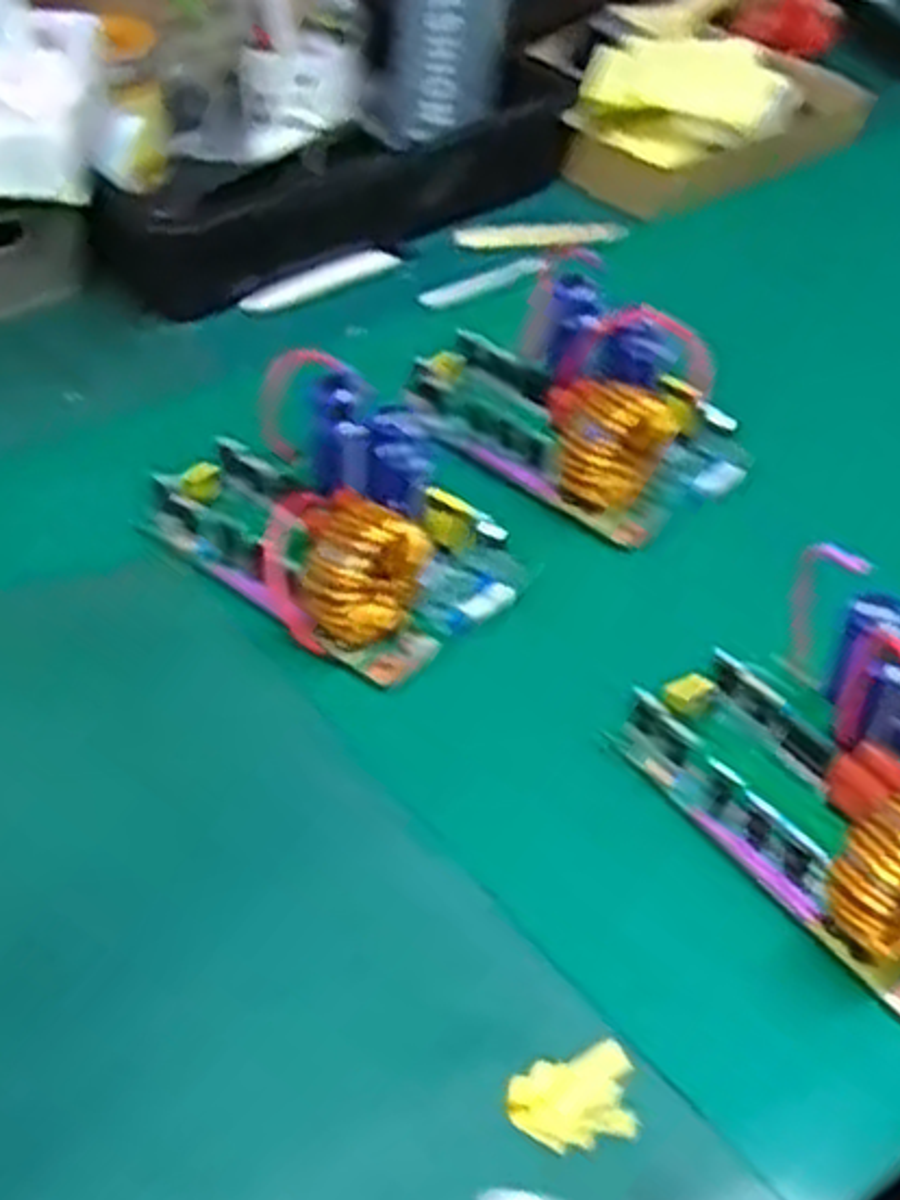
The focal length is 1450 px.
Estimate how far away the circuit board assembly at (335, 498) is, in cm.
76.9
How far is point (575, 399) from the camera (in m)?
0.802
